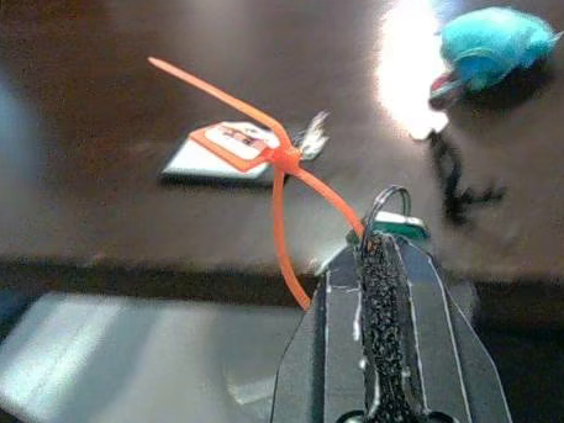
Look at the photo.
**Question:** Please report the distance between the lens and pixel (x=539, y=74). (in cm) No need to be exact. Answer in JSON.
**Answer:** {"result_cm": 37}

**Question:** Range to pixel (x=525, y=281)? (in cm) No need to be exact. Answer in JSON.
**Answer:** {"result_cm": 26}

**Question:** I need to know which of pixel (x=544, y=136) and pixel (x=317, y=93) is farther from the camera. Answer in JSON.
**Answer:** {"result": "pixel (x=317, y=93)"}

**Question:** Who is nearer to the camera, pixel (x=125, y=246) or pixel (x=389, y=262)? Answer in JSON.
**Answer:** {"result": "pixel (x=389, y=262)"}

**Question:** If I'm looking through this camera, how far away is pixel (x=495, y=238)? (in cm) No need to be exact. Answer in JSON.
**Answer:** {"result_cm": 28}

